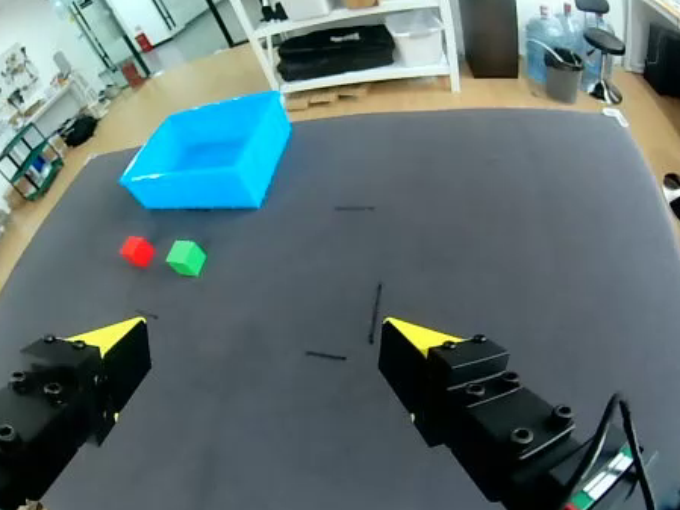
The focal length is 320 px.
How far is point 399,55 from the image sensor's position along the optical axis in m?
1.56

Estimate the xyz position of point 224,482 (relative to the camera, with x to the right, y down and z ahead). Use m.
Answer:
(-0.084, 0.201, 0.213)

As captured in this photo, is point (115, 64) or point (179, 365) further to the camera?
point (115, 64)

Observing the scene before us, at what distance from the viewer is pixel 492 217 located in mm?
304

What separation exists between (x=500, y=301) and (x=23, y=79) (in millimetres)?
4825

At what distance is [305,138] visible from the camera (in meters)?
0.45

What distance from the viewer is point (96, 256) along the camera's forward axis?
41.2 centimetres

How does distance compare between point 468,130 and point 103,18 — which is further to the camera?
point 103,18

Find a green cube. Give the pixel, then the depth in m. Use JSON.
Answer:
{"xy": [185, 259], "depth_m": 0.330}

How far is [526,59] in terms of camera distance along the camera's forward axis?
1457 mm

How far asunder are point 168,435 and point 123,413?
0.227 feet

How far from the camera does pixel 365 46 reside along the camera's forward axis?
1545mm

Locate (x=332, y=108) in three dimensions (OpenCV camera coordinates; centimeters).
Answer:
(-2.1, -85.4, 174.3)

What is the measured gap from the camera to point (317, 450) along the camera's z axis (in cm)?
22.3

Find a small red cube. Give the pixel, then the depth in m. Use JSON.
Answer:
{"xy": [137, 253], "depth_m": 0.363}

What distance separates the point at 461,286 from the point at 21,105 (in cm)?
470.7

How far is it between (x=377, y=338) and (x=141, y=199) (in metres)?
0.39

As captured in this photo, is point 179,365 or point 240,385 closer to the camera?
point 240,385

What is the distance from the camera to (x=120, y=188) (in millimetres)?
511

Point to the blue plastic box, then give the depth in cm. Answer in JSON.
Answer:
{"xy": [211, 153], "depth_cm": 48.1}
